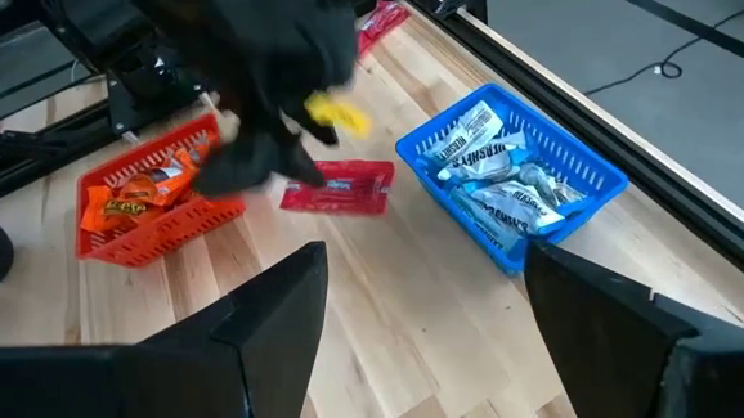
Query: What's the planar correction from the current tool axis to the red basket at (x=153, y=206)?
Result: Left by 24.0 cm / down by 10.1 cm.
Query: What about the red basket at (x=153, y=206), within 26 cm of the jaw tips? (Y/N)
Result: N.
